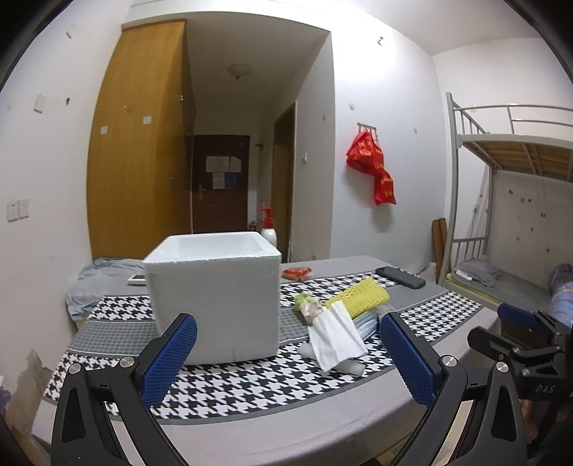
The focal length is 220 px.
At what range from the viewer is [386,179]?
62.97 inches

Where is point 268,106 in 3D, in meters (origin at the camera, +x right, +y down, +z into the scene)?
(-0.325, -2.349, 3.080)

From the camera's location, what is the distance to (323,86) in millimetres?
1505

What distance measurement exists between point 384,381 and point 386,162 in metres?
1.855

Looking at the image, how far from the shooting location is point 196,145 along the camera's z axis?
11.177 feet

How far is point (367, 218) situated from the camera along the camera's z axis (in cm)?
173.4

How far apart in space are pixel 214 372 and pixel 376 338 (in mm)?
275

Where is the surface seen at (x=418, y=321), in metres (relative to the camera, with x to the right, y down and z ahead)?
(0.274, 0.151, 0.390)

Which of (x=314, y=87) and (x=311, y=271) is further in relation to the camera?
(x=314, y=87)

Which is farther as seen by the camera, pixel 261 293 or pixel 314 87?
pixel 314 87

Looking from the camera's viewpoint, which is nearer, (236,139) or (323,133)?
(323,133)

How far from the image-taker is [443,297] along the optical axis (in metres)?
0.482

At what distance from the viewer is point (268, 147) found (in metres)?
3.166

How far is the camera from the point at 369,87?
1.446 metres

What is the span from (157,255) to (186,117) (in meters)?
2.898

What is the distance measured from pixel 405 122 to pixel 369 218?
1.083 meters

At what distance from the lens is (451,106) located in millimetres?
1004

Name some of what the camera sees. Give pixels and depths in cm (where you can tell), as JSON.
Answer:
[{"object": "houndstooth table runner", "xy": [251, 384], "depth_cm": 25.1}, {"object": "yellow mesh sleeve", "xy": [362, 296]}, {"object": "white foam box", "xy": [215, 298], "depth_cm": 25.6}, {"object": "white tissue", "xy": [335, 339], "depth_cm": 30.2}]
